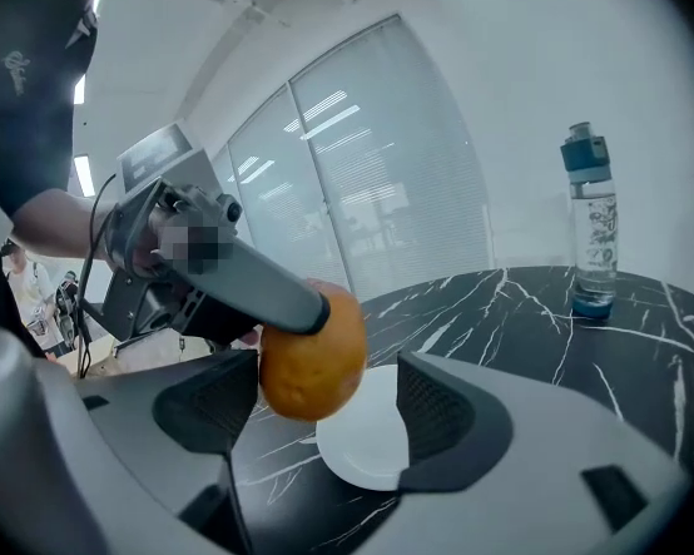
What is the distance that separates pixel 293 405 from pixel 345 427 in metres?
0.111

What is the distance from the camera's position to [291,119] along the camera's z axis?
1299mm

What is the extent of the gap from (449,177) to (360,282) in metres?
1.004

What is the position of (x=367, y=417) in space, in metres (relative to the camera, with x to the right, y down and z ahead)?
(0.025, 0.151, 0.182)

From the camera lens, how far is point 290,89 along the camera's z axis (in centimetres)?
117.2

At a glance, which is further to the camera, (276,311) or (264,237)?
(264,237)

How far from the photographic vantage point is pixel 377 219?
1.319 meters

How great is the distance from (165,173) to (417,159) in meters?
1.317

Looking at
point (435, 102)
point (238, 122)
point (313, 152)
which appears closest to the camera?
point (435, 102)

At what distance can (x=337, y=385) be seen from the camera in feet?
0.361

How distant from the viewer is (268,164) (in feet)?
5.159

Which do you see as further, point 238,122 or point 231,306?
point 238,122

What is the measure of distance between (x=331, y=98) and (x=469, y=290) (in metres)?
1.614

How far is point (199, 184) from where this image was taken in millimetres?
111

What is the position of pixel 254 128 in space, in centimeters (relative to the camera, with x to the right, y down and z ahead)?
(-93.4, -154.9, 148.5)

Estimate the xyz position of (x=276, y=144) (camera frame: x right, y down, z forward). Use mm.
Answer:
(-649, -1250, 1457)

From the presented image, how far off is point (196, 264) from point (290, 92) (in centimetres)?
201.9

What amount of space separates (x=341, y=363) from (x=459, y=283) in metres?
0.432

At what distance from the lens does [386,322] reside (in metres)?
0.377

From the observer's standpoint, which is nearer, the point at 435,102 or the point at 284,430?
the point at 284,430

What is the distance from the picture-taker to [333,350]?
108 millimetres

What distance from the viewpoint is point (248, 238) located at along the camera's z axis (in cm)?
207.3

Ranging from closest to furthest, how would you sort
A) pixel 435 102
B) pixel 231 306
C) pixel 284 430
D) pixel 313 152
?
pixel 231 306
pixel 284 430
pixel 435 102
pixel 313 152
